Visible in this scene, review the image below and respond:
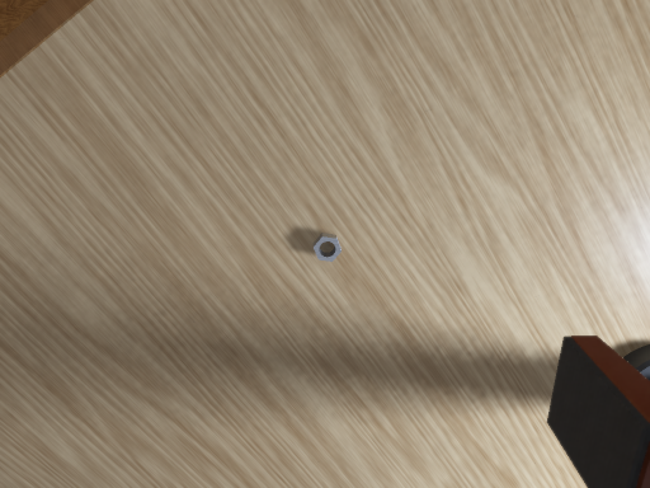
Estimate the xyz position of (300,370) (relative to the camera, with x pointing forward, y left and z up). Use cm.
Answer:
(41.5, 2.2, -11.0)

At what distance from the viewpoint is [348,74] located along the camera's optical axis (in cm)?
33.7

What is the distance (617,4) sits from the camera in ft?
1.080

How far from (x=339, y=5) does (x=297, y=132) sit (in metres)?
0.089

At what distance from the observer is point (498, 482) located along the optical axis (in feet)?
1.528

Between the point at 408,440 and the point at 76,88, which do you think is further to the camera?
the point at 408,440

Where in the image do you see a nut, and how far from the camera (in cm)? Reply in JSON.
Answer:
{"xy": [329, 254], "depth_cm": 37.5}

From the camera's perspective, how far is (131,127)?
34.3cm

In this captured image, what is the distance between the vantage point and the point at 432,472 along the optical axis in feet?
1.504

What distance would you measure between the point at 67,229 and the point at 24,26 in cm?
81.6

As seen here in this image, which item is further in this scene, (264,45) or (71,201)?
(71,201)

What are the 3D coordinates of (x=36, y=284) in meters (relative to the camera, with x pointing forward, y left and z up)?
(0.380, 0.229, -0.032)

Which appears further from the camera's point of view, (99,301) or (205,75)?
(99,301)

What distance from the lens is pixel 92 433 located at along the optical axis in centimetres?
42.9

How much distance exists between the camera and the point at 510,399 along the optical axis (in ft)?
1.425

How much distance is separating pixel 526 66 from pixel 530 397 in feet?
0.933

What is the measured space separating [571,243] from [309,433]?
28.1cm

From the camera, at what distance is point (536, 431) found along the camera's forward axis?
44.7 centimetres
